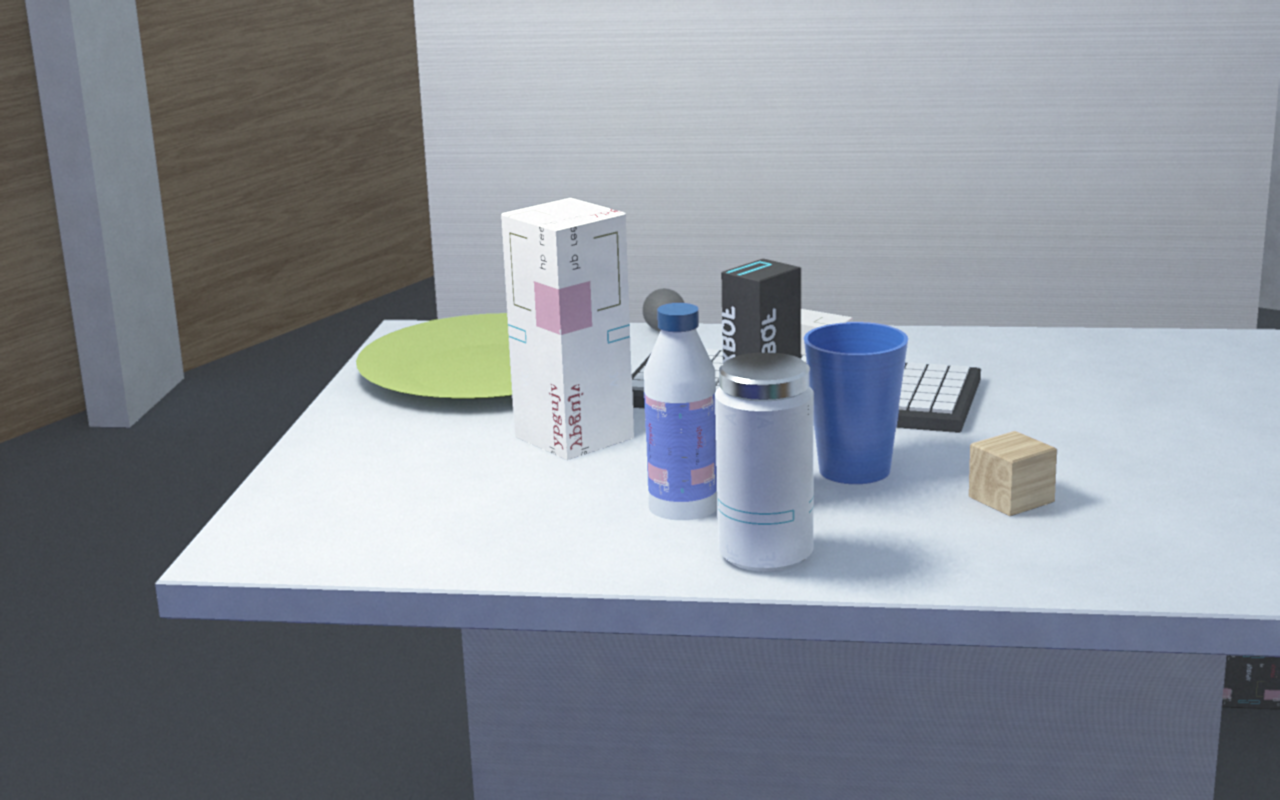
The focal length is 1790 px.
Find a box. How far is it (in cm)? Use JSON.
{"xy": [569, 326], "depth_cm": 141.1}
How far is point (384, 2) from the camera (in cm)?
484.0
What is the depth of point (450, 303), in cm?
206.9
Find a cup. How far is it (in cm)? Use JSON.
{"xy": [855, 398], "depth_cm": 134.7}
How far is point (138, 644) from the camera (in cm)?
311.0
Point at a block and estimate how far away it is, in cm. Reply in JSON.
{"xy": [1012, 473], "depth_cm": 130.1}
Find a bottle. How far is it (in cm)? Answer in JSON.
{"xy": [680, 419], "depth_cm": 130.0}
